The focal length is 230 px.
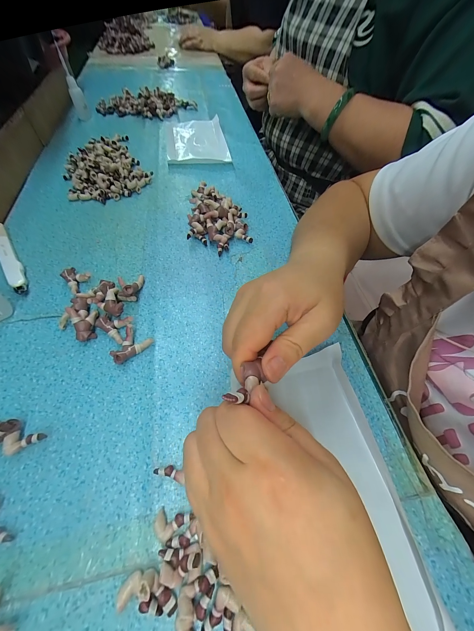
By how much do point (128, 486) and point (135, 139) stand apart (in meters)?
0.591

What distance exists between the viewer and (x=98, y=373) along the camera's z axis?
0.216 metres

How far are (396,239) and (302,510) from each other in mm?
283

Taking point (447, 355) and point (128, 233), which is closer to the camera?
point (447, 355)

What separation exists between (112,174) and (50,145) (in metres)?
0.232

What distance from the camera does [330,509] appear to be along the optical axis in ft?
0.298

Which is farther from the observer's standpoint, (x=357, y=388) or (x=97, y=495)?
(x=357, y=388)

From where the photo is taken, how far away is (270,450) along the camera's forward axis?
10.2 centimetres

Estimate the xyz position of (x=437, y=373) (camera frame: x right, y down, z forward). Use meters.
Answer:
(0.189, 0.055, 0.215)

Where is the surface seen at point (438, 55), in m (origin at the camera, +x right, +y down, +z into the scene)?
(0.258, -0.334, 0.293)

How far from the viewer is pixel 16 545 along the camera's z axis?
0.153 m

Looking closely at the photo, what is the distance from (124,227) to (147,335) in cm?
18.2

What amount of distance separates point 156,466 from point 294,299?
166 millimetres

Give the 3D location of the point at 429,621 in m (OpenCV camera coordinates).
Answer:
(0.123, 0.196, 0.146)

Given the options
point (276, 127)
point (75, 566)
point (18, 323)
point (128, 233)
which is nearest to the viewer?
point (75, 566)

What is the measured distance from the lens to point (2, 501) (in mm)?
164

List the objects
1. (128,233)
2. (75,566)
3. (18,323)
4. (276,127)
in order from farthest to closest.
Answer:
(276,127) > (128,233) > (18,323) > (75,566)

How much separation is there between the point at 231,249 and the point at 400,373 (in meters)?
0.254

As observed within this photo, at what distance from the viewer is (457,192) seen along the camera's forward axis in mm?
199

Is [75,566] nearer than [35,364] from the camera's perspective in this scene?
Yes

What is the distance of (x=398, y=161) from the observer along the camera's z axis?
0.839 feet

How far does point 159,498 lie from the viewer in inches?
6.70

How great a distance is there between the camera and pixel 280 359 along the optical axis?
5.61 inches
